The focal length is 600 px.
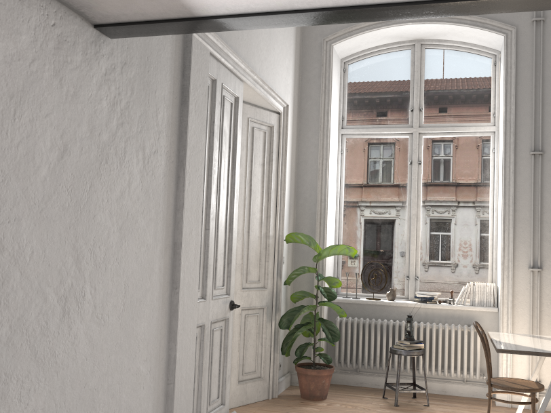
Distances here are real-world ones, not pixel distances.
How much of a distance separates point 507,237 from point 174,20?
4.43 metres

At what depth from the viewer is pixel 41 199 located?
253 centimetres

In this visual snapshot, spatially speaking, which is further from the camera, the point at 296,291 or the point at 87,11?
the point at 296,291

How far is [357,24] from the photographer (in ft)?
21.7

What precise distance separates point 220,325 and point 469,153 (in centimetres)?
362

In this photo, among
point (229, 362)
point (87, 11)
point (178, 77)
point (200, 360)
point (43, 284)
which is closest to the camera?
point (43, 284)

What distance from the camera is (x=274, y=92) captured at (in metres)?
5.65

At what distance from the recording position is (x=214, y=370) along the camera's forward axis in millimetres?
4541

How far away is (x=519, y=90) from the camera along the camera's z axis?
20.0ft

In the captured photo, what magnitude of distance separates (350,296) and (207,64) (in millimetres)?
3601

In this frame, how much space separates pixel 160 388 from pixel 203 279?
0.91m

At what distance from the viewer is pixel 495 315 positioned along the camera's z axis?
6.23 metres

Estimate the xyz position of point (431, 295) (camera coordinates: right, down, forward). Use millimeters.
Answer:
(1682, 956, 6439)

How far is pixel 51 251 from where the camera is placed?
259 centimetres

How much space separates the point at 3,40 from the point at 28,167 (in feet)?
1.63

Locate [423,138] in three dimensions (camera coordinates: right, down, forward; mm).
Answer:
(1676, -778, 6824)

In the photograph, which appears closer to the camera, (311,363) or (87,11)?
(87,11)

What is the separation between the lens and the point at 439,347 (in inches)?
243

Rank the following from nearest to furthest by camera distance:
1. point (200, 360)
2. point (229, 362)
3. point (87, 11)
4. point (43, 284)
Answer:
1. point (43, 284)
2. point (87, 11)
3. point (200, 360)
4. point (229, 362)

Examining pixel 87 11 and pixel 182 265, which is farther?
pixel 182 265

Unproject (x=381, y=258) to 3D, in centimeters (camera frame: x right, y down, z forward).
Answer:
(120, 59, 684)

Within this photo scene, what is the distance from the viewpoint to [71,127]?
8.93 ft

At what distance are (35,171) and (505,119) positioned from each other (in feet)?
16.3
